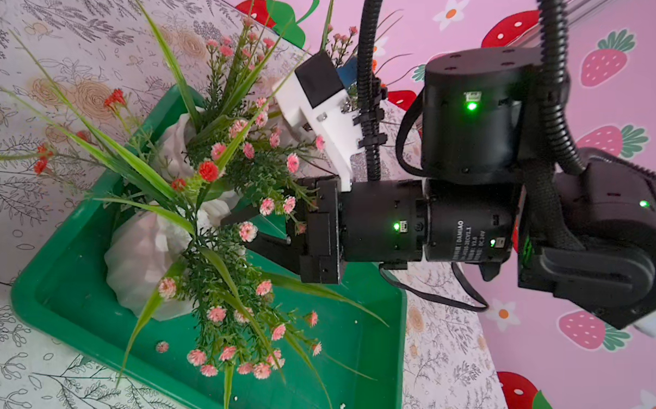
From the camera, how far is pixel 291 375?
37.1cm

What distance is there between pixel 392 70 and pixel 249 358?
2.483ft

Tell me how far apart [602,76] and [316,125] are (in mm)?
773

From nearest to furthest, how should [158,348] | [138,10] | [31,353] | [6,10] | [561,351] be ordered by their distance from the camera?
[31,353] < [158,348] < [6,10] < [138,10] < [561,351]

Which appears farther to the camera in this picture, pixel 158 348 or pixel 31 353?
pixel 158 348

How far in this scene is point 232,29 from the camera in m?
0.538

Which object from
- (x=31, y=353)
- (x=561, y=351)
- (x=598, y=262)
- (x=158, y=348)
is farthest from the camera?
(x=561, y=351)

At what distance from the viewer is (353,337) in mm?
467

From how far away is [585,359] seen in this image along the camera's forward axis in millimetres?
709

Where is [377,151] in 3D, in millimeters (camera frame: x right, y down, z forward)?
(32, -33, 269)

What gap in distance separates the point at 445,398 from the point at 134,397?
0.480 m

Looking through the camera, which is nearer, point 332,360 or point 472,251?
point 472,251

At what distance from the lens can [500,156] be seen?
21.0 centimetres

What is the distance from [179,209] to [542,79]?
203 mm

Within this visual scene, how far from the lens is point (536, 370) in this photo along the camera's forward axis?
0.749 meters

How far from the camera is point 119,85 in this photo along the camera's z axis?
360 mm

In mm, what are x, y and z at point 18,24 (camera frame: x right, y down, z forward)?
(-282, -154, 307)

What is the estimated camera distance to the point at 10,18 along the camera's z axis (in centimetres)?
30.4

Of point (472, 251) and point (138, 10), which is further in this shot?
point (138, 10)

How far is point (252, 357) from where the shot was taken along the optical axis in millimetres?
205

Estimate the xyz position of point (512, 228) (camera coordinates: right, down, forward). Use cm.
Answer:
(9.9, 1.4, 22.0)

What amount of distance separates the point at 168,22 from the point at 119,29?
7.3cm

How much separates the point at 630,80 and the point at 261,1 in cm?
67.7
